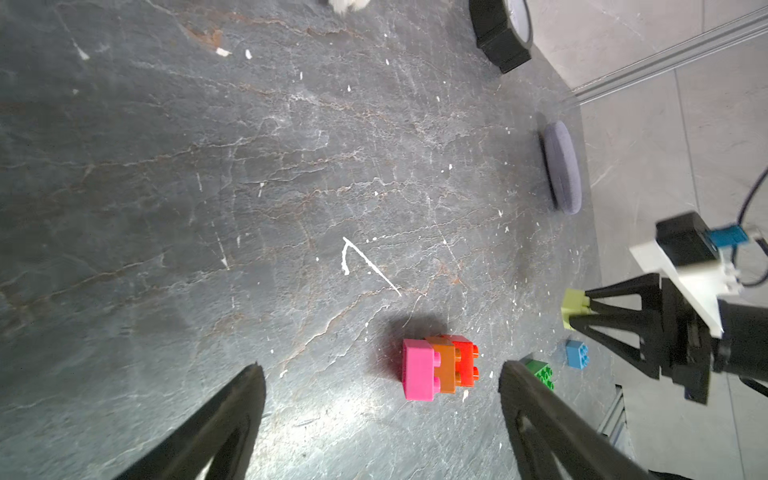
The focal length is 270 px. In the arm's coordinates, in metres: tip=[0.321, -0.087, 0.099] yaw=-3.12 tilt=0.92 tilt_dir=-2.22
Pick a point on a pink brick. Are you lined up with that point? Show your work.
Pink brick: pixel (420, 357)
Spot straight below the gripper: (291, 344)
Error right in the picture ≈ 0.082 m
Error up in the picture ≈ -0.014 m
Picture right, in the arm's axes = (cos(yaw), sin(yaw)) = (cos(-3.12), sin(-3.12)) = (-1.000, -0.022)
Picture up, in the arm's axes = (-sin(yaw), cos(yaw)) = (0.022, -1.000)
Move = error right · picture right + error up · picture up = 0.082 · (-1.000, -0.022) + (-0.014) · (0.022, -1.000) = (-0.082, 0.012) m
New position = tip + move = (0.321, -0.087) + (-0.082, 0.012) = (0.239, -0.075) m
Distance to move = √((-0.082)² + 0.012²) = 0.083 m
Lined up (within 0.02 m)? 0.083 ≥ 0.02, so no
